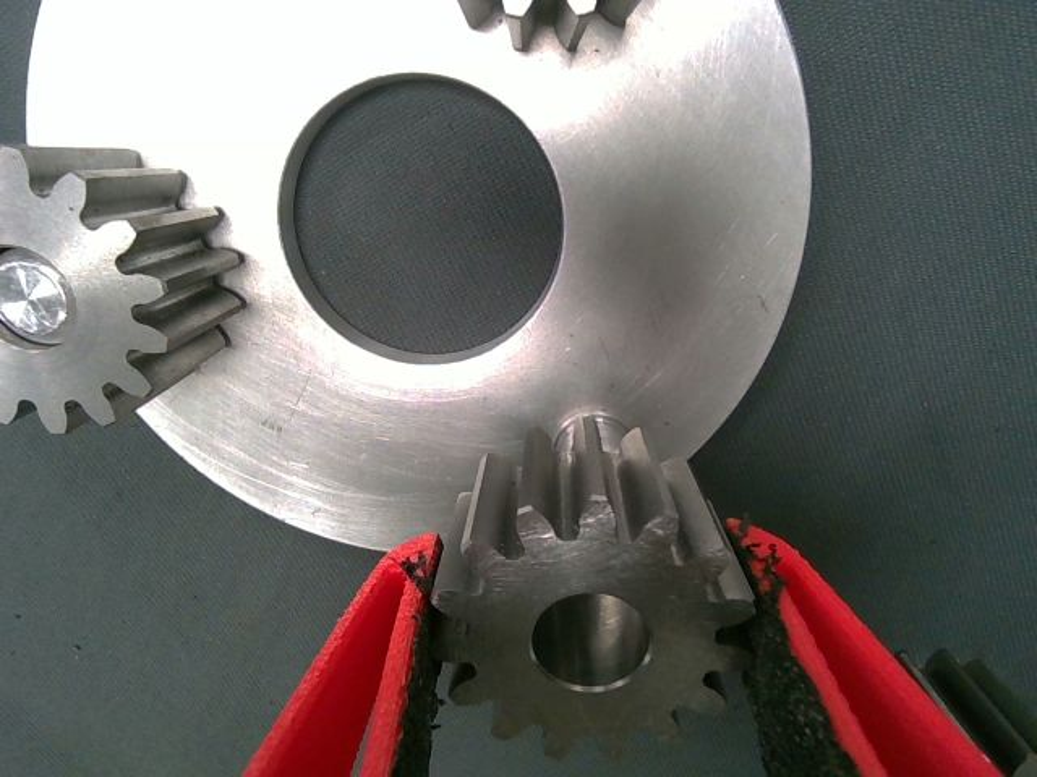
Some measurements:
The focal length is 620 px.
Operator: What's the z-distance of the smaller gear at column 587, row 619 from the camera, in cm? Answer in JSON.
Robot: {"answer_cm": 8}
Operator: What's the z-distance of the round steel plate at column 681, row 261 from the camera, in cm? Answer in JSON.
Robot: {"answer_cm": 11}
Operator: Would a 6cm slot accommodate the smaller gear at column 587, row 619 widthwise? Answer in JSON.
Robot: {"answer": true}
